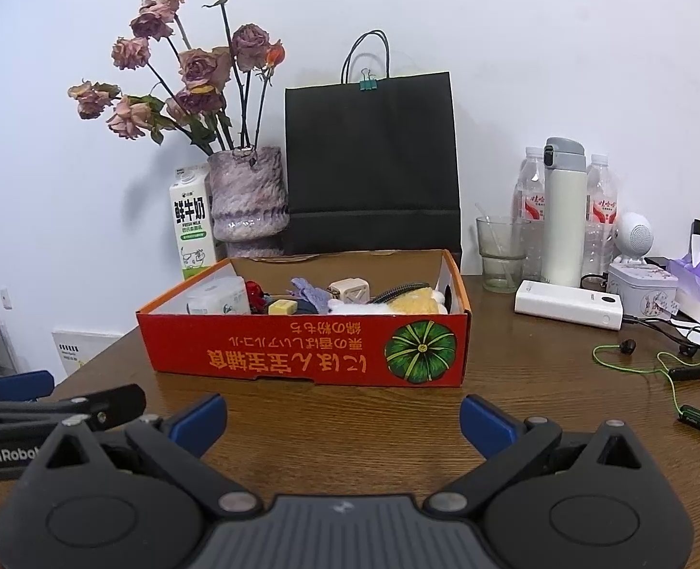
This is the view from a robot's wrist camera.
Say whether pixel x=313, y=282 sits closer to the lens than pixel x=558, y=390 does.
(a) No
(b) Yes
(a) No
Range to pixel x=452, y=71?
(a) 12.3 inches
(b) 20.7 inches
(b) 20.7 inches
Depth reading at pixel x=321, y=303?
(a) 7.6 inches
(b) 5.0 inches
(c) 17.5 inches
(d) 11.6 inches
(c) 17.5 inches
